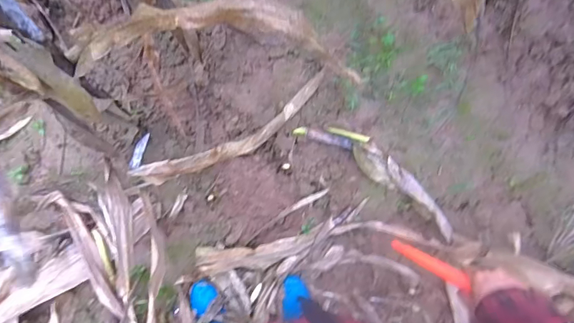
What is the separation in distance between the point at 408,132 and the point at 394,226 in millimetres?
308

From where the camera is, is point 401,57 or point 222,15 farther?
point 401,57

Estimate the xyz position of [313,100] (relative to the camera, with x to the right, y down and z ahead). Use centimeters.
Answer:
(8.2, -19.3, 127.9)

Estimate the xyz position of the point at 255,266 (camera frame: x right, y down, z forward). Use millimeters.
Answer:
(-90, 296, 1144)

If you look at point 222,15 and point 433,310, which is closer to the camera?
point 222,15

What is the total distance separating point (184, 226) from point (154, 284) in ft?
0.59

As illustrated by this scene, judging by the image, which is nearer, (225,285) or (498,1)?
(225,285)

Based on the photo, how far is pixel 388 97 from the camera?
4.194ft

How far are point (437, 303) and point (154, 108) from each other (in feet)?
3.35

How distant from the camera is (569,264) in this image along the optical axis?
1249mm

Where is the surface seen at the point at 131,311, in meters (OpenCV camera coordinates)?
(-0.434, 0.420, 1.132)

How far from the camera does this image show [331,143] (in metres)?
1.21

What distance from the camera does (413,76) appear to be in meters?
1.28

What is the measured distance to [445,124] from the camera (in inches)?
50.57

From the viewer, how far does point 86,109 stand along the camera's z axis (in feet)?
2.71

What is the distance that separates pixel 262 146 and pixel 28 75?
25.78 inches

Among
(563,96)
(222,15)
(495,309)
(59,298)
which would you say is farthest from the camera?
(563,96)

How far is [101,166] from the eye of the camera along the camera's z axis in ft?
4.13

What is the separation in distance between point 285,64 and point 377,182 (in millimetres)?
472

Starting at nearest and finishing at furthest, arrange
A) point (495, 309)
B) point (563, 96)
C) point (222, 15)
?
point (495, 309), point (222, 15), point (563, 96)

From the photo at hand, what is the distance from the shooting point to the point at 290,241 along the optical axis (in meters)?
1.13

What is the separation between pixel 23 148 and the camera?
1282mm

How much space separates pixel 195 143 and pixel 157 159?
5.10 inches
